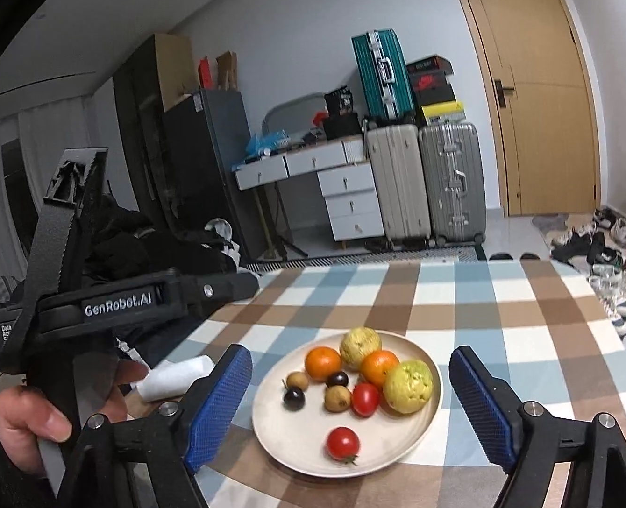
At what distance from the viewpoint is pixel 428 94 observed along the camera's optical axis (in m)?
1.38

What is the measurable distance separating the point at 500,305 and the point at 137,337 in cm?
76.6

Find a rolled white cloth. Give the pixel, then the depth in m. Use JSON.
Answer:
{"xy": [176, 376], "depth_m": 0.338}

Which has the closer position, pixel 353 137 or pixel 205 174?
pixel 353 137

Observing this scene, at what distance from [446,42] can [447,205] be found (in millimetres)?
1204

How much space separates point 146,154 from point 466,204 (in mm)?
2540

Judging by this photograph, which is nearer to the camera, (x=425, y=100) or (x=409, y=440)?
(x=409, y=440)

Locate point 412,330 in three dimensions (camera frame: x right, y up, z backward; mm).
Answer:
(130, -100, -353)

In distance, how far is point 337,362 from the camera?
30.2cm

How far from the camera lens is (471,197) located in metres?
1.40

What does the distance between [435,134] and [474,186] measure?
0.36 meters

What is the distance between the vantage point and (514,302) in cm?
32.9

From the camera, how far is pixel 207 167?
73.69 inches

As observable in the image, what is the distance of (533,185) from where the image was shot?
157.2 centimetres

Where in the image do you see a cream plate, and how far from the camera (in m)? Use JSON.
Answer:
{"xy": [291, 439], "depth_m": 0.239}

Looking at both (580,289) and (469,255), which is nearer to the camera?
(580,289)

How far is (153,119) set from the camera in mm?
2024

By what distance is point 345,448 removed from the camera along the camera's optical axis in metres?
0.20

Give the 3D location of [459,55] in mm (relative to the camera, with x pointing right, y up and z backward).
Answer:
(925, 1391, -1417)
